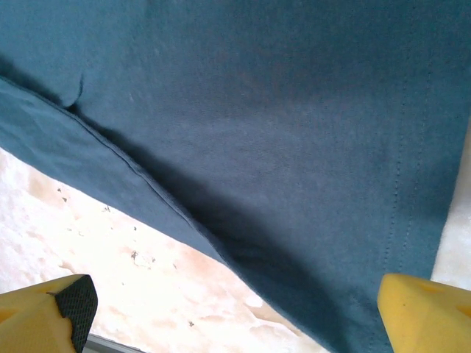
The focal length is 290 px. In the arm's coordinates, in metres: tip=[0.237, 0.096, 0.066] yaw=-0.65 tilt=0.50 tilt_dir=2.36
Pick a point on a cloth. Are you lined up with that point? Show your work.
Cloth: pixel (283, 135)
Where the gripper would land: (292, 214)
Offset right in the image ≈ -0.007 m
Offset up in the image ≈ 0.039 m
Image right, in the arm's axes = (cos(yaw), sin(yaw)) = (cos(-0.65), sin(-0.65)) = (0.796, -0.605)
Image up, in the arm's axes = (-sin(yaw), cos(yaw)) = (0.605, 0.796)
Move = offset right × image right + offset up × image up = -0.007 × (0.796, -0.605) + 0.039 × (0.605, 0.796) = (0.018, 0.035) m
New position = tip + move = (0.237, 0.096) + (0.018, 0.035) = (0.255, 0.131) m
Length of the move = √(0.018² + 0.035²) = 0.039 m
Lined up (within 0.02 m)? 0.039 ≥ 0.02, so no
